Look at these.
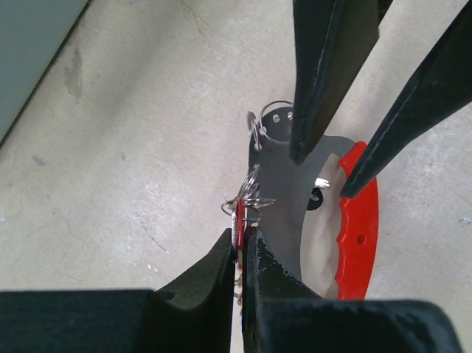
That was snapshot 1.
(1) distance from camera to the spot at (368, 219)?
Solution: 18.7 centimetres
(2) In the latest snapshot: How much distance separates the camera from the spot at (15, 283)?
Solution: 24.3 centimetres
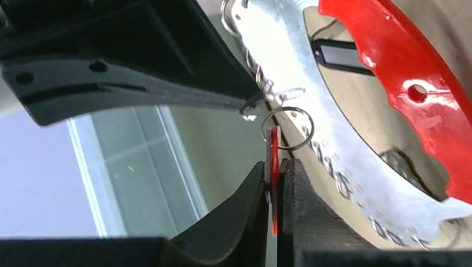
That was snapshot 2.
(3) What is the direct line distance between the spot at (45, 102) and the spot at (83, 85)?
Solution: 2.0 centimetres
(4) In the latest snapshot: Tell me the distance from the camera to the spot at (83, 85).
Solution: 22.2 centimetres
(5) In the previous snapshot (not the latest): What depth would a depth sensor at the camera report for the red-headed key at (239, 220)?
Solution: 12.9 centimetres
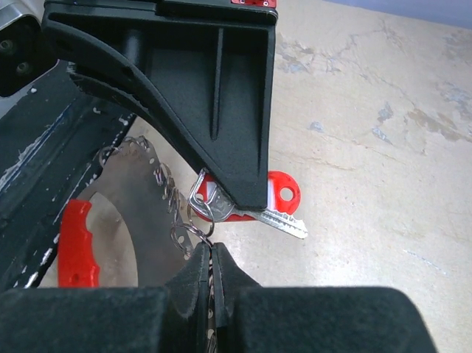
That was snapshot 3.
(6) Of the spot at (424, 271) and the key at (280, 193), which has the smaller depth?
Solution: the key at (280, 193)
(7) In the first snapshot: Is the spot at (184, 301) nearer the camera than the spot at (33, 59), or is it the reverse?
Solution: the spot at (184, 301)
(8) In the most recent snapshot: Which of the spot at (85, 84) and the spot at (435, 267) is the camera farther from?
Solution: the spot at (435, 267)
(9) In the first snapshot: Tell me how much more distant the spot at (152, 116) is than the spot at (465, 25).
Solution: 16.2 centimetres
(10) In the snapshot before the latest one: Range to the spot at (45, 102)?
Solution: 22.2 centimetres
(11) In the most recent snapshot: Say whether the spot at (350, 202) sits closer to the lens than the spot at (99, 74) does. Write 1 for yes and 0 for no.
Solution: 0
